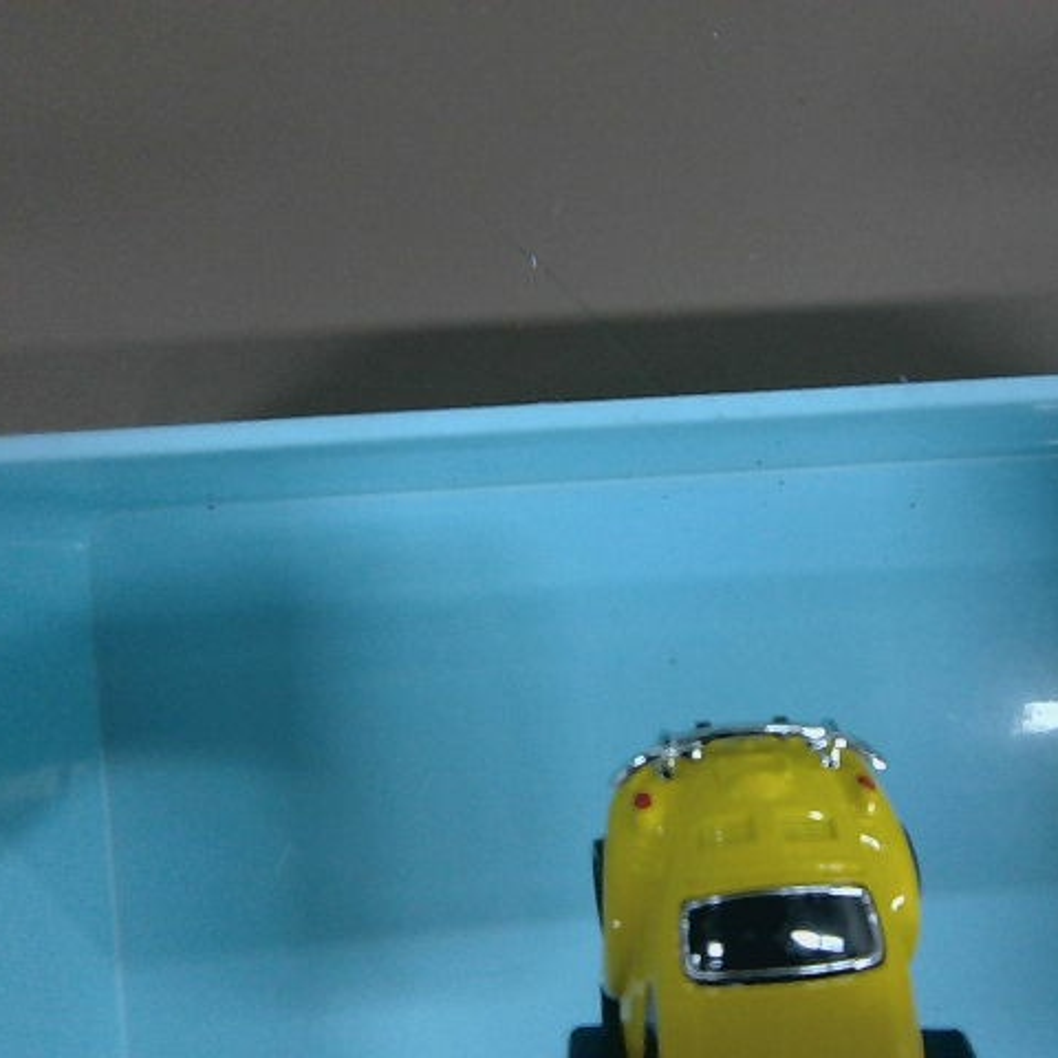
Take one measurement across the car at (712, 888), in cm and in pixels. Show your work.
True size ≈ 4.8 cm
Edge pixels: (596, 890), (920, 886)
Size in the image = √((920 - 596)² + (890 - 886)²) = 324 px
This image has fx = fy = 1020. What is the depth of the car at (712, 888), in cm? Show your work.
Depth = focal length × true size / size in the image = 1020 × 4.8 / 324 = 15.1 cm
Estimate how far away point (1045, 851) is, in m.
0.277
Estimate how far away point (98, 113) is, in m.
0.259
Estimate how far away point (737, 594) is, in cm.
27.0
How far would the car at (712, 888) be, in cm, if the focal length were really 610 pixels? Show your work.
Depth = focal length × true size / size in the image = 610 × 4.8 / 324 = 9.0 cm
